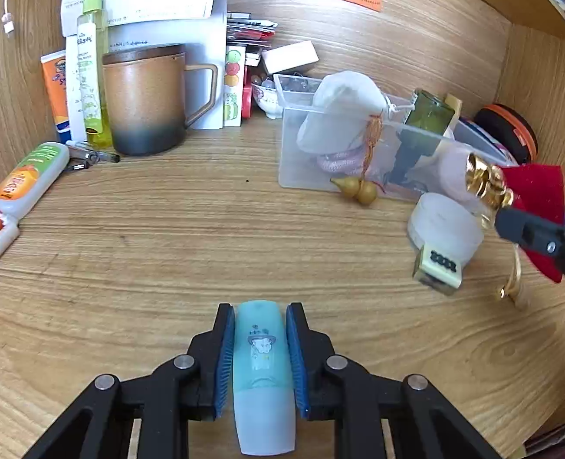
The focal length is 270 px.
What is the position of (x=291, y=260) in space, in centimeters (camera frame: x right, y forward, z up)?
(0.6, 16.5, -1.9)

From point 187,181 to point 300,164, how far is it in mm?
97

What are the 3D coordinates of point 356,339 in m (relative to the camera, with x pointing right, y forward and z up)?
(0.040, 0.128, -0.057)

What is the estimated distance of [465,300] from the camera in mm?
157

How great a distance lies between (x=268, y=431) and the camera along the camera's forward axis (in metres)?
0.076

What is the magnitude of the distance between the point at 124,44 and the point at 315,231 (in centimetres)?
30.8

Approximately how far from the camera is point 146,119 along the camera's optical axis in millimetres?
220

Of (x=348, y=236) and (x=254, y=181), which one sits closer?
(x=348, y=236)

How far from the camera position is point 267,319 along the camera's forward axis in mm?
113

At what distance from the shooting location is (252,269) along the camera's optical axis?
0.155 m

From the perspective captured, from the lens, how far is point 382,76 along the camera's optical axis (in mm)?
393

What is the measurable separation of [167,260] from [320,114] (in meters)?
0.144

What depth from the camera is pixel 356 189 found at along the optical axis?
0.686 ft

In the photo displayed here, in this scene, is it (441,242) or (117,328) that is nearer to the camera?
(117,328)

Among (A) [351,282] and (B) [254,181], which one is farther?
(B) [254,181]

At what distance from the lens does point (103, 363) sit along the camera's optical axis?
0.095 meters

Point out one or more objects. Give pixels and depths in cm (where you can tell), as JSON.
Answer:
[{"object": "white round jar", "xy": [447, 227], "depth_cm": 17.1}, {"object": "spray bottle", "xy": [91, 64], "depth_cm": 18.8}, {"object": "clear plastic bin", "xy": [349, 155]}, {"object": "small stamp block", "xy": [438, 266], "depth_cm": 15.6}, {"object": "light blue tube", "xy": [262, 376], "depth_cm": 9.1}, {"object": "brown mug", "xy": [145, 103], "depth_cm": 20.9}]

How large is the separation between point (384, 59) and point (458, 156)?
0.287m
